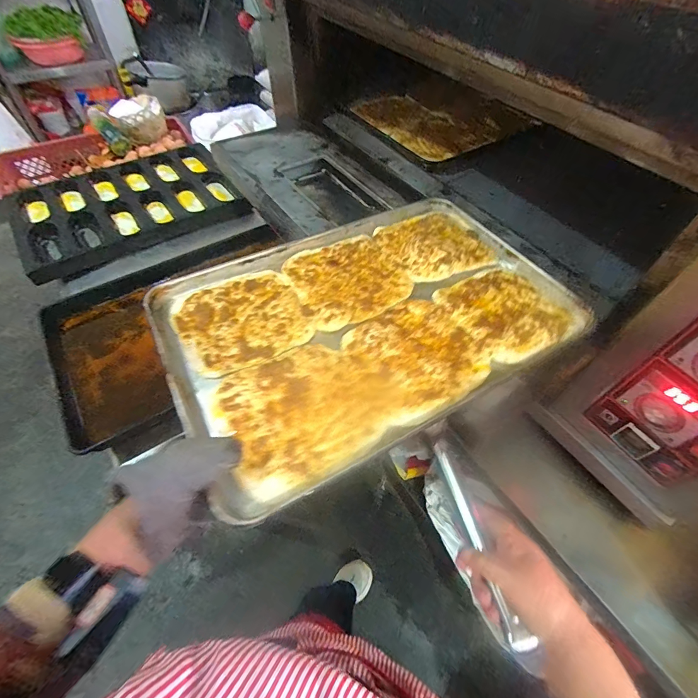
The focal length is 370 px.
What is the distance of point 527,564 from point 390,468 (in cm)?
93.4

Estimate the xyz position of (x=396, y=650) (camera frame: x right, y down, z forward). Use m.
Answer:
(0.139, 0.885, 1.072)

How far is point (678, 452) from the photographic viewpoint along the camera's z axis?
51.5 cm

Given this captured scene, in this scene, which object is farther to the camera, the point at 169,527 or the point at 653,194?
the point at 653,194

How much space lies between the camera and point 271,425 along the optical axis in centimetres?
45.1

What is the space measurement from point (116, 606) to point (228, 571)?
0.981 m

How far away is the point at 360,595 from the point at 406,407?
89.3 cm

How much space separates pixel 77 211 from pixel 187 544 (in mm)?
1043

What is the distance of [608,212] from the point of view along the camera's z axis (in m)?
0.688

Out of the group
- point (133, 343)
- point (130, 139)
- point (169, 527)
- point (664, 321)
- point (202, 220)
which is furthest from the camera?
point (130, 139)

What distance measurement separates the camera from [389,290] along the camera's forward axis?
0.612m

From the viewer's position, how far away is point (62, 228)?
3.285 ft

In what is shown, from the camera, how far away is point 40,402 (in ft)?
4.624

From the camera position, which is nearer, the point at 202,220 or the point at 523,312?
the point at 523,312

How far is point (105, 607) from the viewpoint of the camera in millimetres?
310

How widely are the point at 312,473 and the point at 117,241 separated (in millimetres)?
900

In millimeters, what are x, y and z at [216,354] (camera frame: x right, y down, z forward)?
(-188, 7, 517)

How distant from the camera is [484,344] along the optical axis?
0.543 meters

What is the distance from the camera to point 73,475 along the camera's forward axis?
134.6 cm

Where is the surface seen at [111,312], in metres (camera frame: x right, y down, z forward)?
(-0.569, -0.088, 0.875)

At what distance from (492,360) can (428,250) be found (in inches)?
8.95

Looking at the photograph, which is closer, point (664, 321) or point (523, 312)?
point (664, 321)

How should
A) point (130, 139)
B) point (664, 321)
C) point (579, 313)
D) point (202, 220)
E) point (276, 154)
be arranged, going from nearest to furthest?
1. point (664, 321)
2. point (579, 313)
3. point (276, 154)
4. point (202, 220)
5. point (130, 139)
